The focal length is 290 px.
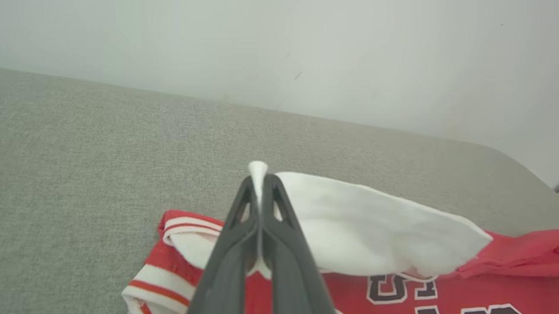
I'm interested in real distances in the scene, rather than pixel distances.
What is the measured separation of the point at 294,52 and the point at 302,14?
61mm

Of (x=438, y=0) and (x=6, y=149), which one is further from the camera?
(x=438, y=0)

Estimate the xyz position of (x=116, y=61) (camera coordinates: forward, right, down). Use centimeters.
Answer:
(43.5, -25.3, -15.0)

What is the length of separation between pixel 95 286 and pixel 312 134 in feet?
0.948

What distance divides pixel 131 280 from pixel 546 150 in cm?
122.7

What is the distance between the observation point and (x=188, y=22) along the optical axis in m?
0.435

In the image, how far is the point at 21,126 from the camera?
213 mm

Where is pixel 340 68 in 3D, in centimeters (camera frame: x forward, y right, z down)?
(56.2, 11.4, -16.6)

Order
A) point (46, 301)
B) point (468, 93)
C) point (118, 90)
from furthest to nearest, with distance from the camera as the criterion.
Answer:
point (468, 93) → point (118, 90) → point (46, 301)

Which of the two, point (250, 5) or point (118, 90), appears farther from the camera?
point (250, 5)

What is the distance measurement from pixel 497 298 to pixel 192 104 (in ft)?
1.181

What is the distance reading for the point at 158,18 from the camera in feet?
1.375

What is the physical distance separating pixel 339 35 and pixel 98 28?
0.385 meters

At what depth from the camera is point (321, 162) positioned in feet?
1.063

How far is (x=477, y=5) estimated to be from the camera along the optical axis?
567mm

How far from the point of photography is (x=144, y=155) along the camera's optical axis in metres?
0.232

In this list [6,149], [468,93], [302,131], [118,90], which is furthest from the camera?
[468,93]

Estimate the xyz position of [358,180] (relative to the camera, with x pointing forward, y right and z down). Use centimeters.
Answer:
(31.9, 8.5, 2.6)

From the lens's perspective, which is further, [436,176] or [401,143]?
[401,143]

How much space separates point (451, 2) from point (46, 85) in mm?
642

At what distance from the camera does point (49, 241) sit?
0.495ft

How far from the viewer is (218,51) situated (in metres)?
0.474

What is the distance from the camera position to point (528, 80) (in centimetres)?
72.9
